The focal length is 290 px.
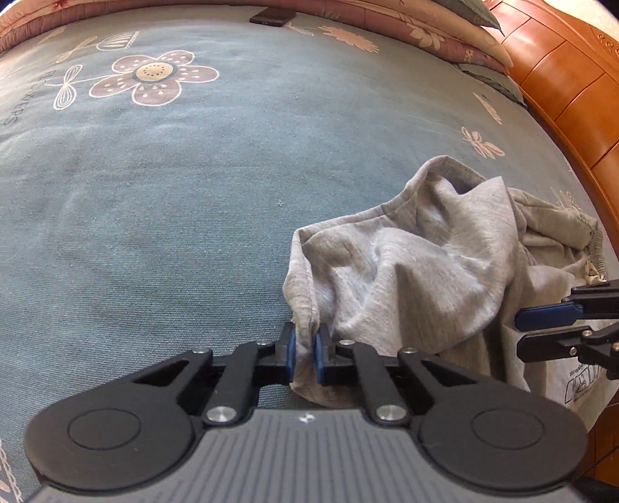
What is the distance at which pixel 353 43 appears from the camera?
1.619 ft

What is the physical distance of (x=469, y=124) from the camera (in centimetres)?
44.0

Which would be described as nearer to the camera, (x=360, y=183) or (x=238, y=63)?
(x=360, y=183)

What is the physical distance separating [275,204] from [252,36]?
1.298 ft

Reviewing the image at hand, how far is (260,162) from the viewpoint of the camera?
0.778 feet

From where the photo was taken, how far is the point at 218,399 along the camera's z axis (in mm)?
65

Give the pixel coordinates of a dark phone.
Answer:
(272, 17)

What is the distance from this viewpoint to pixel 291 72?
34.0 centimetres

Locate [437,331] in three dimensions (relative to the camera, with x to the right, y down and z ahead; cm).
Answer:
(7.4, 3.9, 14.6)

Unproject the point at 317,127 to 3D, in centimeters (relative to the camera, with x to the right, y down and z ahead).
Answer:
(1.2, -14.2, 28.5)

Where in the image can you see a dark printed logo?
(580, 387)

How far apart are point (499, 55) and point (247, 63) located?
1004 mm

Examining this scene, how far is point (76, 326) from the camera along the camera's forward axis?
13.8 centimetres

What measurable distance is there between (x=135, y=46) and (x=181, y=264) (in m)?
0.418

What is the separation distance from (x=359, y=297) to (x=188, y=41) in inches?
18.64

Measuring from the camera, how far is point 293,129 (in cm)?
27.2

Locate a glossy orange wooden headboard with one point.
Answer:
(572, 89)

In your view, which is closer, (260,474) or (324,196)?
(260,474)

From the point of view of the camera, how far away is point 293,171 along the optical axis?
9.51 inches

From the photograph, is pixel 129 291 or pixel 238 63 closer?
pixel 129 291

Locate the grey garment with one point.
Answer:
(418, 279)
